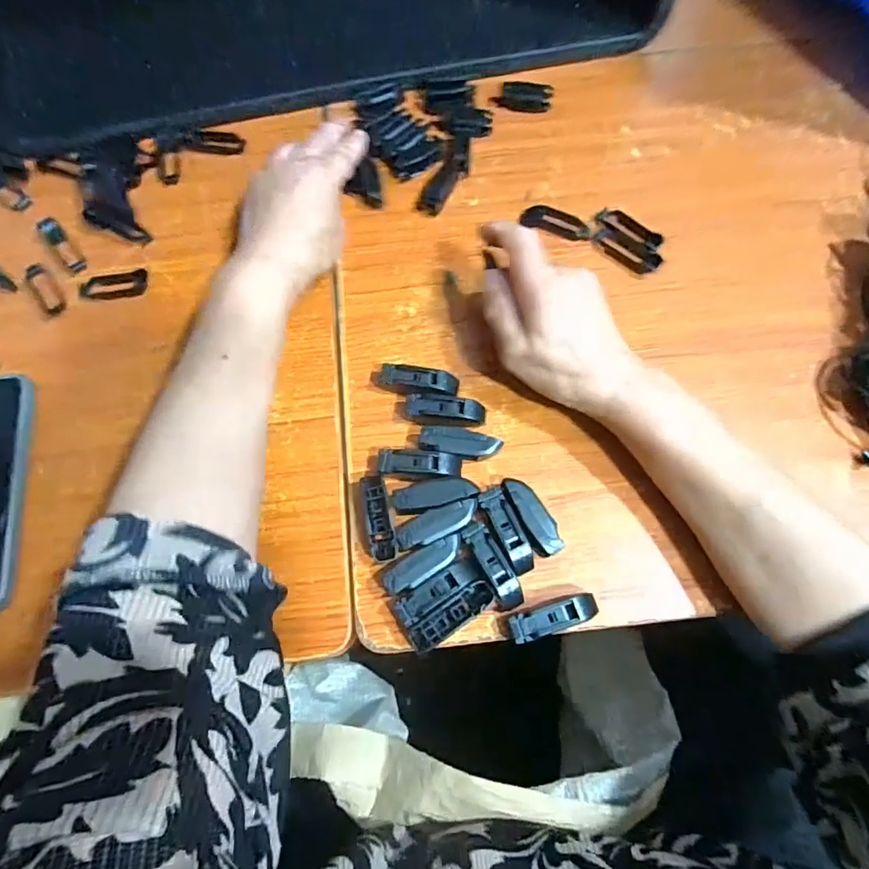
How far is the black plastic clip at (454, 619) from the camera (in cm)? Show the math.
Opposite edges: (411, 644), (488, 585)
True size ~ 5.8 cm
Size in pixels = sqrt((488 - 411)**2 + (644 - 585)**2) = 97 px
Focal length ~ 520 px
Distance from the camera = focal length * true size / size in pixels = 520 * 5.8 / 97 = 31.1 cm
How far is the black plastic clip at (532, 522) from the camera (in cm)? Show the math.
Opposite edges: (510, 479), (554, 554)
True size ~ 5.6 cm
Size in pixels = sqrt((554 - 510)**2 + (554 - 479)**2) = 87 px
Distance from the camera = focal length * true size / size in pixels = 520 * 5.6 / 87 = 33.5 cm
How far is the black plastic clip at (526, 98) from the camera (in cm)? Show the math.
Opposite edges: (499, 94), (551, 99)
True size ~ 4.6 cm
Size in pixels = sqrt((551 - 499)**2 + (99 - 94)**2) = 52 px
Distance from the camera = focal length * true size / size in pixels = 520 * 4.6 / 52 = 46.0 cm
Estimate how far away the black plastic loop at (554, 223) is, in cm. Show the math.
Opposite edges: (520, 213), (591, 235)
True size ~ 6.0 cm
Size in pixels = sqrt((591 - 520)**2 + (235 - 213)**2) = 74 px
Distance from the camera = focal length * true size / size in pixels = 520 * 6.0 / 74 = 42.2 cm
